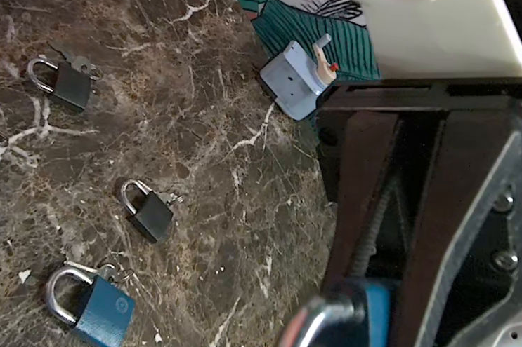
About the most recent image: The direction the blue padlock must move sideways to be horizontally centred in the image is right.
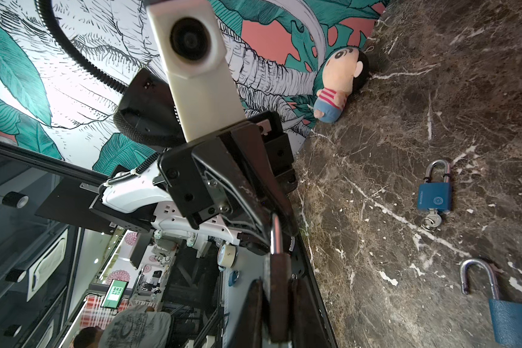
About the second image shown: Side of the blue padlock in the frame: right.
